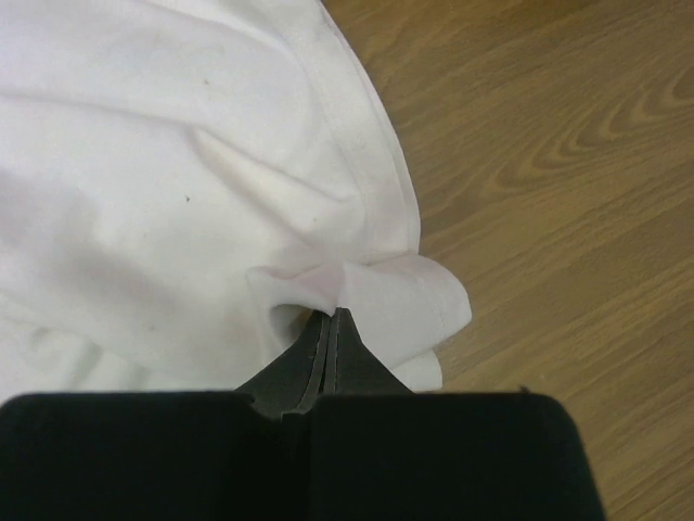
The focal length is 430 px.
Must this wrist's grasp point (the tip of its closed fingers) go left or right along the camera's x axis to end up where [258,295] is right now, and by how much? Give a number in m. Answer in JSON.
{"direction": "left", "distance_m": 0.034}

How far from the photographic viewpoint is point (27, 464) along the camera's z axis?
0.031 m

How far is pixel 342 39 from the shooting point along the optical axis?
184mm

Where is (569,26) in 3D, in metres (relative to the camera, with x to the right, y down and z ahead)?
(0.115, -0.123, 0.219)

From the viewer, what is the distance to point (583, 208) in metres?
0.229

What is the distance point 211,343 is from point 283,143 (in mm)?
93

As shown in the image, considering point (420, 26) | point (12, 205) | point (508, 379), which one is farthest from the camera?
point (508, 379)

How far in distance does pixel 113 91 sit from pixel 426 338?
171mm

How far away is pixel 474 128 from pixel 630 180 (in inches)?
3.85

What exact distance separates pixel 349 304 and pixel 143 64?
0.432 ft

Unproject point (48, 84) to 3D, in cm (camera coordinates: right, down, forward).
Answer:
(-12.1, -7.2, 16.9)

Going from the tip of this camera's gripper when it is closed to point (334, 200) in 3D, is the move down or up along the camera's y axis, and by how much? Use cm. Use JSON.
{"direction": "up", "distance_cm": 4.7}

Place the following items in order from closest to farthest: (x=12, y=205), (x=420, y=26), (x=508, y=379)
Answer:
(x=12, y=205) < (x=420, y=26) < (x=508, y=379)

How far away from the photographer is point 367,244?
19.5 cm

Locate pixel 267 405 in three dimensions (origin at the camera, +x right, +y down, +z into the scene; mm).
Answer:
(-14, 24, 72)

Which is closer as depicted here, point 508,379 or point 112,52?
point 112,52

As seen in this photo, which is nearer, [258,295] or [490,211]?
[258,295]

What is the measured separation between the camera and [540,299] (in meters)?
0.227

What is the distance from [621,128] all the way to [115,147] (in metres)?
0.253

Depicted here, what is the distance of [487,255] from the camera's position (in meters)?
0.219

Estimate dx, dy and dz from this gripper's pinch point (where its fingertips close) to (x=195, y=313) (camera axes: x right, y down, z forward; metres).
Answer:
(-0.061, 0.002, 0.036)

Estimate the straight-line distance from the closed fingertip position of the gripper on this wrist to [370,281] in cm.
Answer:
4.6

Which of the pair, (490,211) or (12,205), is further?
(490,211)

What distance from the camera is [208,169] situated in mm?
180

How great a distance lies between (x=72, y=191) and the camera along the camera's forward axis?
0.566ft

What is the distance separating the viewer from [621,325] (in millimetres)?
239

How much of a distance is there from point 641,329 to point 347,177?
0.192m
